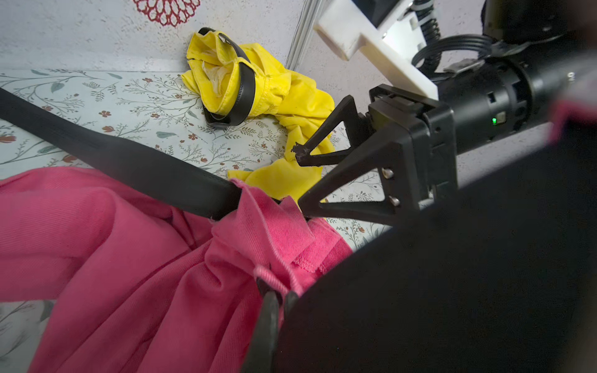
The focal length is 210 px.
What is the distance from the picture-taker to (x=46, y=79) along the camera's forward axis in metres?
0.352

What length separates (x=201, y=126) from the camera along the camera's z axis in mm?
409

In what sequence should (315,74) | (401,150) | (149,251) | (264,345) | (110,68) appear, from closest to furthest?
(264,345) < (401,150) < (149,251) < (110,68) < (315,74)

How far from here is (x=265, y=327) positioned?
2.80 inches

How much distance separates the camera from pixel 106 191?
0.616ft

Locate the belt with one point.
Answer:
(129, 161)

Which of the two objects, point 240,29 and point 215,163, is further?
point 240,29

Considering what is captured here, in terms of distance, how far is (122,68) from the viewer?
18.31 inches

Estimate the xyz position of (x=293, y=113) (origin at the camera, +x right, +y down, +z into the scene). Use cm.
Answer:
(2.2, -15.4, 48.6)

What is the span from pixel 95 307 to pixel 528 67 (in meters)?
0.325

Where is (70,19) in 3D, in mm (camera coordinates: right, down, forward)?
(-388, -283, 378)

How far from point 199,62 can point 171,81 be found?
85 millimetres

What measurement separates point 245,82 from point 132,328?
348 millimetres

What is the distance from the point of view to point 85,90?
0.365 m

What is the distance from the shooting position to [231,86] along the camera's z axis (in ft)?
1.238

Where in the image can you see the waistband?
[271, 281]

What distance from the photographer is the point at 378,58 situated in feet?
0.416

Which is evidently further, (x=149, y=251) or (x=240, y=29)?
(x=240, y=29)

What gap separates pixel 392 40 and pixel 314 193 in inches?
3.84
